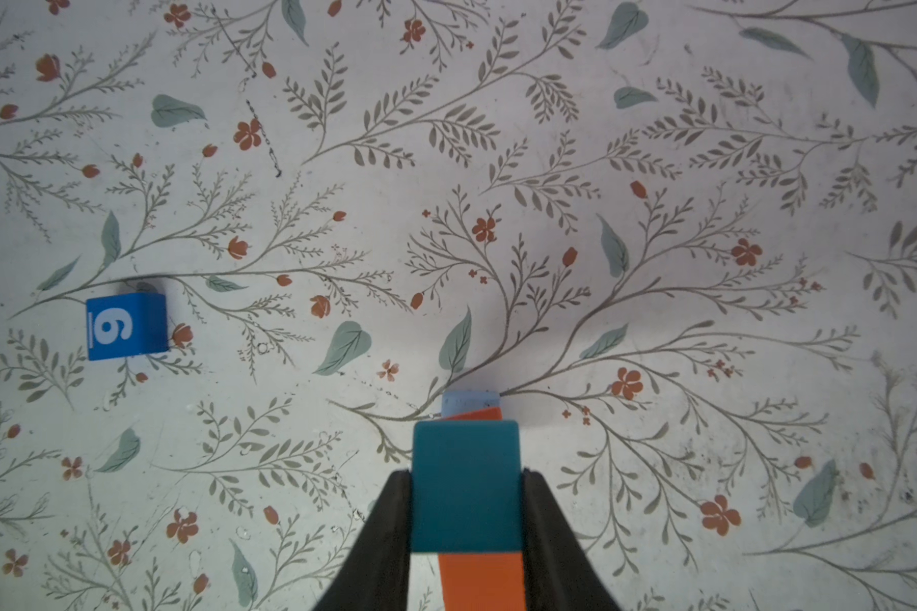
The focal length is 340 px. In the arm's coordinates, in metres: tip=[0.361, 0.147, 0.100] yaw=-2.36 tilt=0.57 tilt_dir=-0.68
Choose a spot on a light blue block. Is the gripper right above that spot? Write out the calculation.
Light blue block: pixel (458, 401)
Going straight down, the gripper lands at: (463, 492)
Gap right in the picture ~ -0.008 m
Gap up in the picture ~ 0.011 m
Picture right, in the arm's axes = (cos(yaw), sin(yaw)) = (cos(-2.36), sin(-2.36)) = (-0.710, -0.704)
Picture up, in the arm's axes = (-sin(yaw), cos(yaw)) = (0.704, -0.710)
Move = gap right * picture right + gap up * picture up = -0.008 * (-0.710, -0.704) + 0.011 * (0.704, -0.710) = (0.013, -0.002) m
Goal = tip + move = (0.361, 0.147) + (0.013, -0.002) = (0.374, 0.145) m
Distance to move = sqrt(0.013**2 + (-0.002)**2) = 0.013 m
Lined up (within 0.02 m)? 0.013 < 0.02, so yes
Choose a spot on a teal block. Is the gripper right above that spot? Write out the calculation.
Teal block: pixel (465, 454)
Going straight down, the gripper lands at: (463, 492)
Gap right in the picture ~ 0.001 m
Gap up in the picture ~ 0.012 m
Picture right, in the arm's axes = (cos(yaw), sin(yaw)) = (cos(-2.36), sin(-2.36)) = (-0.710, -0.704)
Picture up, in the arm's axes = (-sin(yaw), cos(yaw)) = (0.704, -0.710)
Move = gap right * picture right + gap up * picture up = 0.001 * (-0.710, -0.704) + 0.012 * (0.704, -0.710) = (0.008, -0.009) m
Goal = tip + move = (0.361, 0.147) + (0.008, -0.009) = (0.369, 0.138) m
Distance to move = sqrt(0.008**2 + (-0.009)**2) = 0.012 m
Lined up (within 0.02 m)? 0.012 < 0.02, so yes
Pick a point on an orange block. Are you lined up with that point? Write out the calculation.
Orange block: pixel (482, 580)
Going straight down, the gripper lands at: (463, 492)
Gap right in the picture ~ 0.004 m
Gap up in the picture ~ -0.037 m
Picture right, in the arm's axes = (cos(yaw), sin(yaw)) = (cos(-2.36), sin(-2.36)) = (-0.710, -0.704)
Picture up, in the arm's axes = (-sin(yaw), cos(yaw)) = (0.704, -0.710)
Move = gap right * picture right + gap up * picture up = 0.004 * (-0.710, -0.704) + (-0.037) * (0.704, -0.710) = (-0.029, 0.023) m
Goal = tip + move = (0.361, 0.147) + (-0.029, 0.023) = (0.332, 0.170) m
Distance to move = sqrt((-0.029)**2 + 0.023**2) = 0.037 m
Lined up (within 0.02 m)? 0.037 >= 0.02, so no
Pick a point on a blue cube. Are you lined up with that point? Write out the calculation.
Blue cube: pixel (126, 319)
Going straight down, the gripper lands at: (463, 492)
Gap right in the picture ~ -0.176 m
Gap up in the picture ~ 0.048 m
Picture right, in the arm's axes = (cos(yaw), sin(yaw)) = (cos(-2.36), sin(-2.36)) = (-0.710, -0.704)
Picture up, in the arm's axes = (-sin(yaw), cos(yaw)) = (0.704, -0.710)
Move = gap right * picture right + gap up * picture up = -0.176 * (-0.710, -0.704) + 0.048 * (0.704, -0.710) = (0.159, 0.090) m
Goal = tip + move = (0.361, 0.147) + (0.159, 0.090) = (0.520, 0.237) m
Distance to move = sqrt(0.159**2 + 0.090**2) = 0.183 m
Lined up (within 0.02 m)? 0.183 >= 0.02, so no
